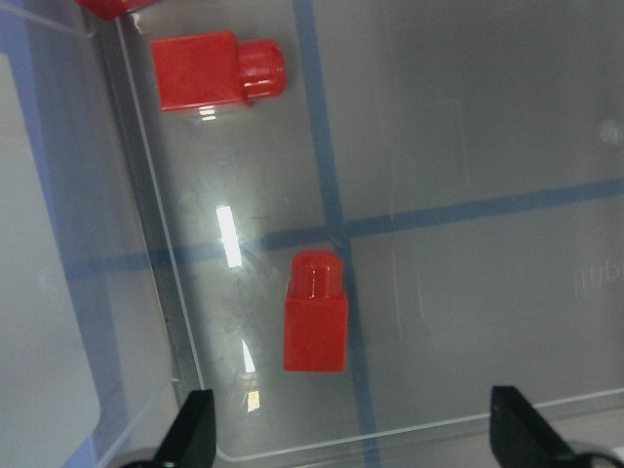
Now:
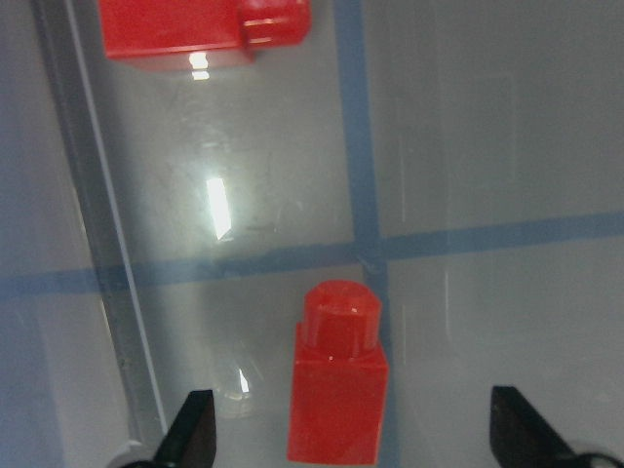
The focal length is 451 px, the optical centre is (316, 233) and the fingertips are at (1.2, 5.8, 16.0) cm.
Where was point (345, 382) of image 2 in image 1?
[319, 313]
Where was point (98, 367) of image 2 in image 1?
[151, 323]
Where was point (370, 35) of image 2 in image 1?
[329, 86]
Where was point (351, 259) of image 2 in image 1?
[324, 238]
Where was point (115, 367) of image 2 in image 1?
[162, 323]
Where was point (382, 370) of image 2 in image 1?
[343, 303]
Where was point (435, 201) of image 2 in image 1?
[382, 194]
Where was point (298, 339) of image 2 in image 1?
[288, 289]
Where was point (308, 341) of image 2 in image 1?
[295, 288]
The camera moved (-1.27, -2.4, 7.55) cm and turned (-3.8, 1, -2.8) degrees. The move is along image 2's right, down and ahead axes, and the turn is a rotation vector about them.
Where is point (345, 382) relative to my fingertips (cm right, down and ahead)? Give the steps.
Match in image 1: (319, 313)
Lens distortion: small
With the camera's turn undone = (319, 313) rotated by (3.8, -1, 2.8) degrees = (308, 282)
Disparity in y = 282 - 382 = -100 px
Pixels from centre = 282 - 233 = 49 px
Depth = (focal length × move down - pixels from centre × move ahead) / disparity = (451 × (-2.4) - 49 × 7.55) / (-100) = (-1082.4 - 369.95) / (-100) = -1452.35 / (-100) = 14.5 cm
Right of the camera = (x - centre x) × depth / focal length = (345 - 316) × 14.5 / 451 = 0.9 cm
Down from the camera = (y - centre y) × depth / focal length = (382 - 233) × 14.5 / 451 = 4.8 cm
From the fingertips = (right, down, depth) - fingertips = (0.9, 4.8, 14.5) - (1.2, 5.8, 16.0) = (-0.3, -1.0, -1.5) cm
If I closed now, would that point be between the fingertips? maybe
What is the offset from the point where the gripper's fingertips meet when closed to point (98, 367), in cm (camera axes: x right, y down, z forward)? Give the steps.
Match in image 1: (151, 323)
Lens distortion: small
With the camera's turn undone = (151, 323) rotated by (3.8, -1, 2.8) degrees = (140, 284)
Disparity in y = 284 - 367 = -83 px
Pixels from centre = 284 - 233 = 51 px
Depth = (focal length × move down - pixels from centre × move ahead) / disparity = (451 × (-2.4) - 51 × 7.55) / (-83) = (-1082.4 - 385.05) / (-83) = -1467.45 / (-83) = 17.7 cm
Right of the camera = (x - centre x) × depth / focal length = (98 - 316) × 17.7 / 451 = -8.6 cm
Down from the camera = (y - centre y) × depth / focal length = (367 - 233) × 17.7 / 451 = 5.3 cm
From the fingertips = (right, down, depth) - fingertips = (-8.6, 5.3, 17.7) - (1.2, 5.8, 16.0) = (-9.8, -0.5, 1.7) cm
If I closed now, would that point be between the fingertips? no
